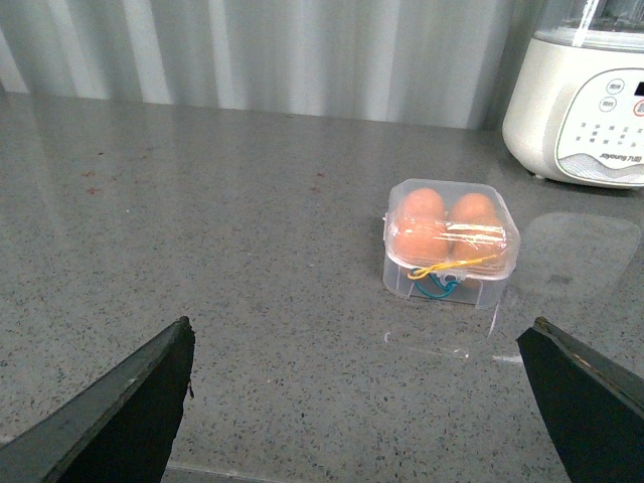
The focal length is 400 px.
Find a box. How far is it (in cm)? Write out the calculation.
Position in the image: (453, 238)
Edge pixels: (384, 237), (518, 249)
Size in the image = sqrt((518 - 384)^2 + (249 - 237)^2) = 135 px
Actual size: about 9.8 cm
Depth = focal length * actual size / size in the image = 400 * 9.8 / 135 = 29.0 cm
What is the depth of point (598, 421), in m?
0.077
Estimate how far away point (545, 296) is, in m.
0.330
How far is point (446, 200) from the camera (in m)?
0.335
